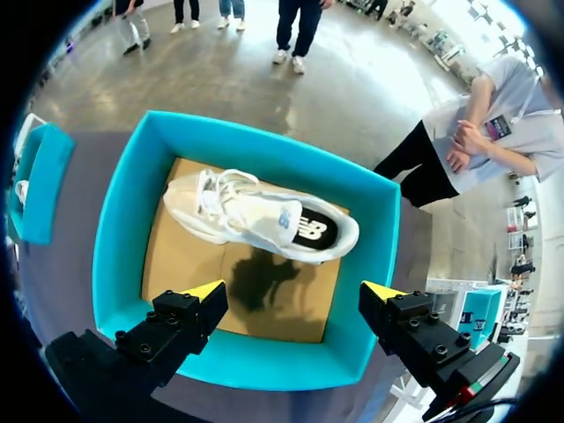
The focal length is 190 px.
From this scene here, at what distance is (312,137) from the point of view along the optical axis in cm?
129.9

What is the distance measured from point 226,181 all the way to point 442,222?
227.1 cm

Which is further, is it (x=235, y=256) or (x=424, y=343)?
(x=235, y=256)

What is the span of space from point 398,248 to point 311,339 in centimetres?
28.4

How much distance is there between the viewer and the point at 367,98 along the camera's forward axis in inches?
61.81

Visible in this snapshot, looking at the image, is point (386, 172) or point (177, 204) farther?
point (386, 172)

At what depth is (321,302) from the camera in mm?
316

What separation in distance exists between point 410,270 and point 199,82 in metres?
1.832

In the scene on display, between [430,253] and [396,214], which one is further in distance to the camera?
[430,253]

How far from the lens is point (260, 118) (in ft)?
3.966

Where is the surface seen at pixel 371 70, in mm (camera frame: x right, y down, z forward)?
(1032, -1961, 1740)

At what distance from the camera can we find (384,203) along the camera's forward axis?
254 mm

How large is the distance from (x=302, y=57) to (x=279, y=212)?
1929mm

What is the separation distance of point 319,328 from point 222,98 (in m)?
1.539

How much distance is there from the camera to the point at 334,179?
262mm

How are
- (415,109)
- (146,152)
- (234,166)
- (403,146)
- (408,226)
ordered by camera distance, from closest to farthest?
(146,152) < (234,166) < (408,226) < (403,146) < (415,109)

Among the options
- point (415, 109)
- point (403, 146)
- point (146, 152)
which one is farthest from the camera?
point (415, 109)

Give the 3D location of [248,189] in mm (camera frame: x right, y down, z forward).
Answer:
(-55, -33, 218)

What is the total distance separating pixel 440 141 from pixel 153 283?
935 millimetres

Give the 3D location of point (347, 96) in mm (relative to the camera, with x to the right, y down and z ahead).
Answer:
(523, -1178, 1488)

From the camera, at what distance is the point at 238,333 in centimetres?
26.8

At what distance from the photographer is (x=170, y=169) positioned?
0.909 feet

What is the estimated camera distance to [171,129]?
7.70 inches
